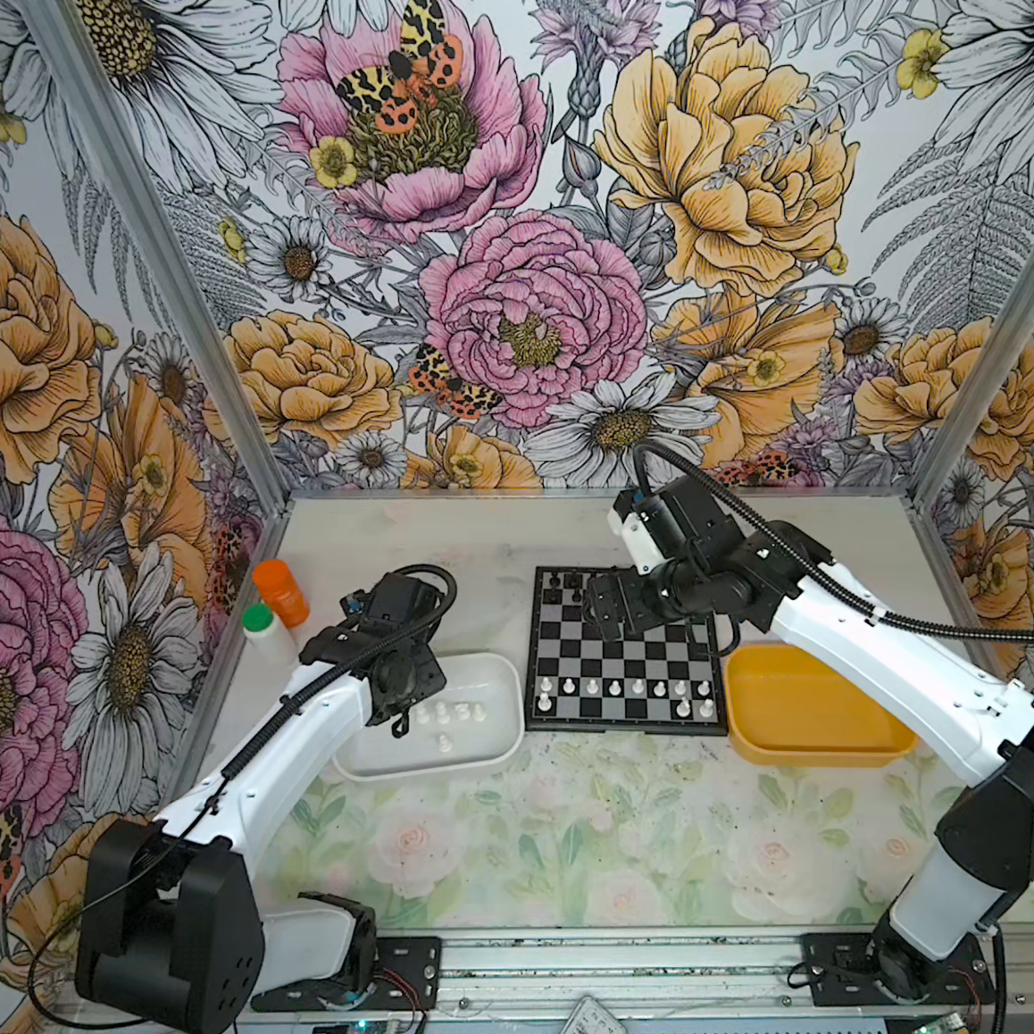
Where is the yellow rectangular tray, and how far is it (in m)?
(766, 701), 0.991 m
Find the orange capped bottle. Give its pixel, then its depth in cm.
(275, 579), 97.8 cm
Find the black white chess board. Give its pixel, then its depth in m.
(664, 679), 0.964 m
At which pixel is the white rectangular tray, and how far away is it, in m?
(476, 721), 0.941 m
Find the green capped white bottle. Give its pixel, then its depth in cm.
(270, 641), 95.3 cm
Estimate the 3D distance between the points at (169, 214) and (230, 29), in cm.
25.1
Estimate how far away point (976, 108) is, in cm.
82.4
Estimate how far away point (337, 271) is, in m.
0.967
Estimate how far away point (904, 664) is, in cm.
48.4
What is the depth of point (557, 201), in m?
0.905
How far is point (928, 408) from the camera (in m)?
1.160
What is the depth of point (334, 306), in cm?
100.6
